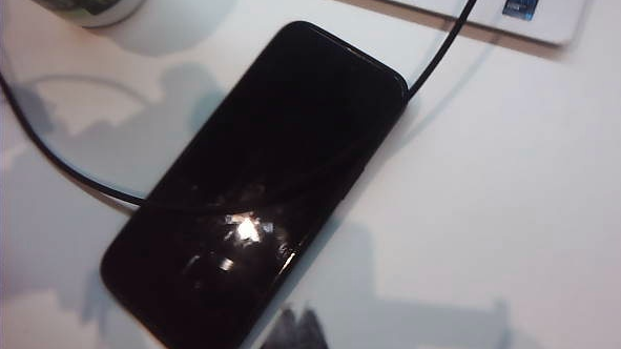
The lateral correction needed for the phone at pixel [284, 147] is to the left.
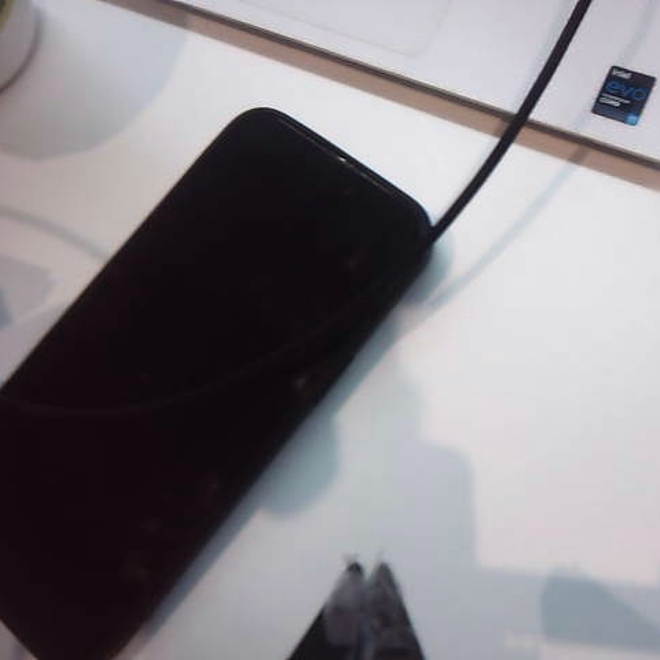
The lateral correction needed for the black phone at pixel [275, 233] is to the left.
